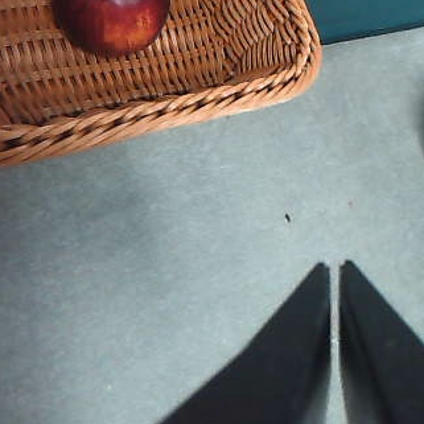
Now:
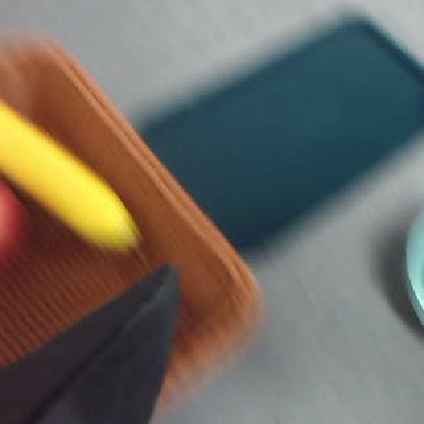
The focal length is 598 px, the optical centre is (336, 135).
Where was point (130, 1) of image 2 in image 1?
out of view
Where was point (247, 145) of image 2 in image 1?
out of view
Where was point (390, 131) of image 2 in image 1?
out of view
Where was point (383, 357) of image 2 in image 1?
[403, 192]
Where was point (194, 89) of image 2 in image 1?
out of view
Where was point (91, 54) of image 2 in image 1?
out of view
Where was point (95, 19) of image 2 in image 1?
out of view
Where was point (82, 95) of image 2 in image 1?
out of view
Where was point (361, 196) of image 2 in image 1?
out of view
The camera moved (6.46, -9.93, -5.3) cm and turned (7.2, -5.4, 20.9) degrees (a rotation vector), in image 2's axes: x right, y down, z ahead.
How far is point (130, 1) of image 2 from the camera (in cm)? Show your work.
Same point in image 1: out of view, so can't triangulate
Depth by eye ≈ 59.0 cm
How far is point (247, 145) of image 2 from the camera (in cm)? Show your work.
Same point in image 1: out of view, so can't triangulate
Depth by eye ≈ 50.9 cm
